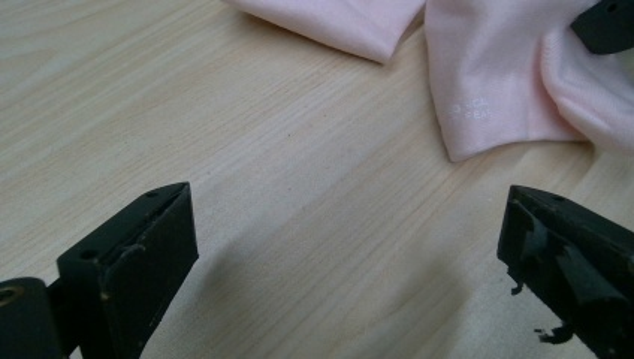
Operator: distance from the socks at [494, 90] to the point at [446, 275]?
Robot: That's roughly 7.4 cm.
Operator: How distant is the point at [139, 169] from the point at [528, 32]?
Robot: Around 15.6 cm, point to point.
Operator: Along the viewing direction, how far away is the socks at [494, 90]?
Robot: Estimated at 12.5 cm.
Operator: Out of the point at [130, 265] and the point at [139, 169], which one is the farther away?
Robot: The point at [139, 169] is farther.
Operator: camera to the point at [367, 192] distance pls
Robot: The point at [367, 192] sits about 12.1 cm away.
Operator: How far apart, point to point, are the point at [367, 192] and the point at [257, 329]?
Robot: I'd say 6.0 cm.
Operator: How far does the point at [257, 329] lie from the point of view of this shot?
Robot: The point at [257, 329] sits about 9.9 cm away.
